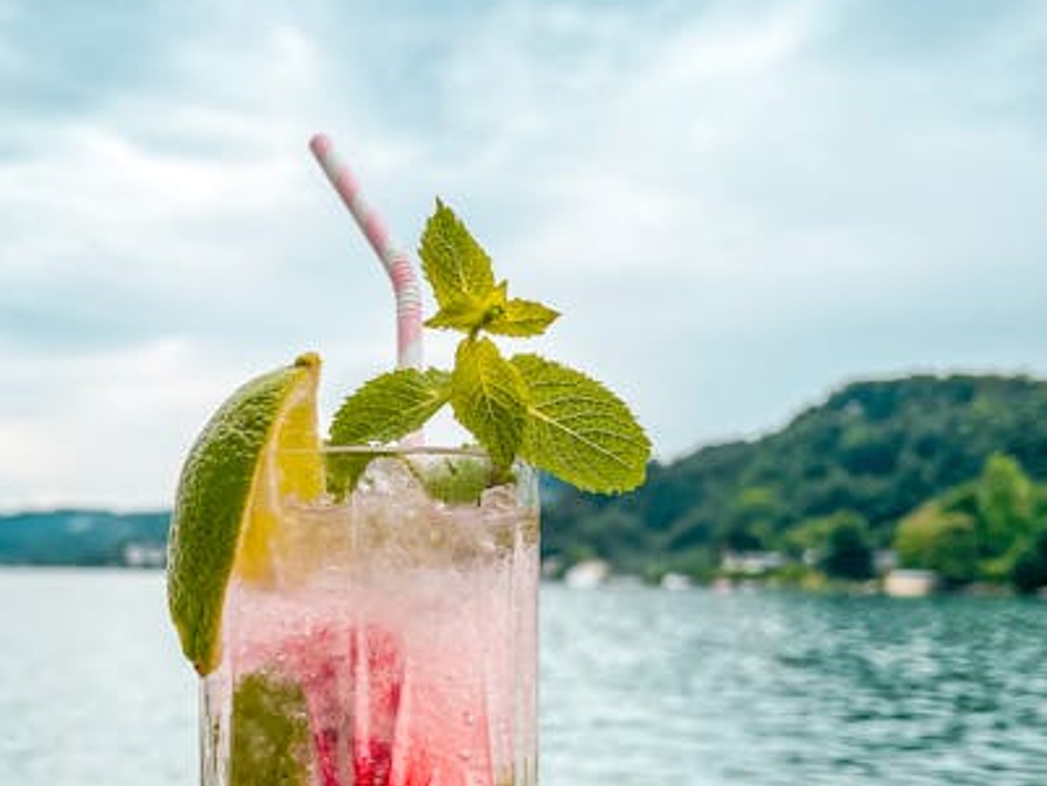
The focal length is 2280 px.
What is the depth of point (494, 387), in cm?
40.8
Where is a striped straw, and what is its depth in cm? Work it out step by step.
Pixel: (379, 246)
Edges: (319, 131), (421, 359)
Size in the image = sqrt((421 - 319)**2 + (359 - 131)**2) = 250 px
Real size ~ 4.8 cm
Depth = focal length * real size / size in the image = 2280 * 4.8 / 250 = 43.8 cm
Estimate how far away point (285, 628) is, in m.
0.40
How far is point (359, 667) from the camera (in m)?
0.40
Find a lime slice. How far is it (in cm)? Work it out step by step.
Pixel: (238, 497)
Edges: (181, 646), (301, 356)
Size in the image = sqrt((301 - 181)**2 + (646 - 356)**2) = 314 px
Real size ~ 5.6 cm
Depth = focal length * real size / size in the image = 2280 * 5.6 / 314 = 40.7 cm
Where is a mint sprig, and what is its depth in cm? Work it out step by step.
Pixel: (500, 379)
Edges: (426, 322), (638, 484)
Size in the image = sqrt((638 - 426)**2 + (484 - 322)**2) = 267 px
Real size ~ 4.9 cm
Depth = focal length * real size / size in the image = 2280 * 4.9 / 267 = 41.8 cm
